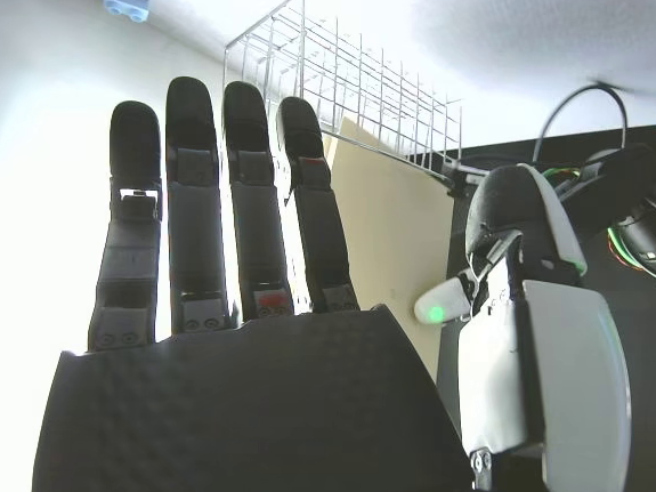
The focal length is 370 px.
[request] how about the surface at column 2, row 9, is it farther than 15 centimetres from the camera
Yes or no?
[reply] yes
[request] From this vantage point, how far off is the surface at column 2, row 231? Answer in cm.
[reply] Its depth is about 25.1 centimetres.
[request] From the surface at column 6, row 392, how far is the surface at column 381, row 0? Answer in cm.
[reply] I'd say 40.3 centimetres.
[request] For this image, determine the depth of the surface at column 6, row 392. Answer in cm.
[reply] I'd say 25.0 centimetres.
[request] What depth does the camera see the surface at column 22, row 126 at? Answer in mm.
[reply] Roughly 258 millimetres from the viewpoint.
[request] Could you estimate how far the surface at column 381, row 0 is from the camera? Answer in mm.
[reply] 286 millimetres or so.
